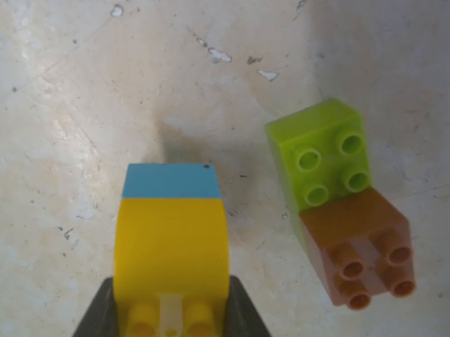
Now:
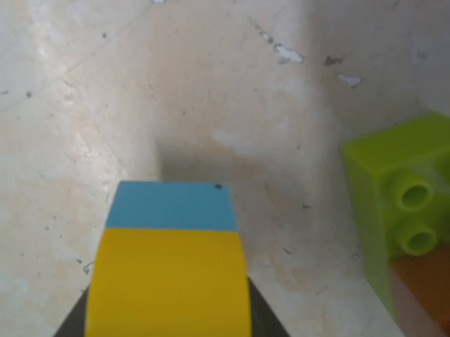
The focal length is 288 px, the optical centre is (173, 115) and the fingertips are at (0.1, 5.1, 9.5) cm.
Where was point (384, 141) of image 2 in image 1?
[293, 121]
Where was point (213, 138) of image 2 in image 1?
[165, 122]
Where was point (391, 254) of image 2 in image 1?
[301, 207]
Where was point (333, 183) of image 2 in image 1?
[262, 156]
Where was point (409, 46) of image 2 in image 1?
[310, 48]
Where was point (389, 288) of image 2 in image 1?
[302, 234]
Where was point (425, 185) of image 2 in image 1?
[315, 151]
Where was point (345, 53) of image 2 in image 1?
[262, 54]
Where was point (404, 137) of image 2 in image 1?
[306, 118]
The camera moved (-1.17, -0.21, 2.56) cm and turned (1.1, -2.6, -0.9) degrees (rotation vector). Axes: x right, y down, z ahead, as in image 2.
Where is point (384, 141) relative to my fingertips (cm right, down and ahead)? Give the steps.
Match in image 1: (293, 121)
Lens distortion: small
Without the rotation = (293, 121) rotated by (-1.1, 2.6, 0.9) degrees = (309, 129)
Parallax in x = 309 - 384 = -75 px
Pixels from centre = 309 - 173 = 136 px
Depth = (focal length × move right - pixels from centre × move ahead) / parallax = (288 × (-1.17) - 136 × 2.56) / (-75) = (-336.96 - 348.16) / (-75) = -685.12 / (-75) = 9.1 cm
Right of the camera = (x - centre x) × depth / focal length = (384 - 173) × 9.1 / 288 = 6.7 cm
Down from the camera = (y - centre y) × depth / focal length = (141 - 115) × 9.1 / 288 = 0.8 cm
Offset = (right, down, depth) - fingertips = (6.7, 0.8, 9.1) - (0.1, 5.1, 9.5) = (6.6, -4.3, -0.4) cm
Between the fingers? no
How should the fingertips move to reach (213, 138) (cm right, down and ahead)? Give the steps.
Match in image 1: (165, 122)
Lens distortion: small
Without the rotation = (165, 122) rotated by (-1.1, 2.6, 0.9) degrees = (178, 128)
Parallax in x = 178 - 213 = -35 px
Pixels from centre = 178 - 173 = 5 px
Depth = (focal length × move right - pixels from centre × move ahead) / parallax = (288 × (-1.17) - 5 × 2.56) / (-35) = (-336.96 - 12.8) / (-35) = -349.76 / (-35) = 10.0 cm
Right of the camera = (x - centre x) × depth / focal length = (213 - 173) × 10.0 / 288 = 1.4 cm
Down from the camera = (y - centre y) × depth / focal length = (138 - 115) × 10.0 / 288 = 0.8 cm
Offset = (right, down, depth) - fingertips = (1.4, 0.8, 10.0) - (0.1, 5.1, 9.5) = (1.3, -4.3, 0.5) cm
Between the fingers? no
